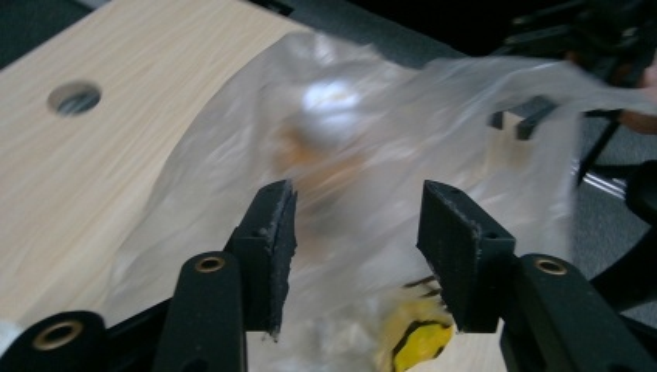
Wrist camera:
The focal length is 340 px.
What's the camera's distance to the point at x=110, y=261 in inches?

10.8 in

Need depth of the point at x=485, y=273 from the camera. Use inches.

2.8 in

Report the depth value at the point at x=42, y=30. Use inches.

50.4 in

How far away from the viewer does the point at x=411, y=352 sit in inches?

9.2 in

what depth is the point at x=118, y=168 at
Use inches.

12.5 in

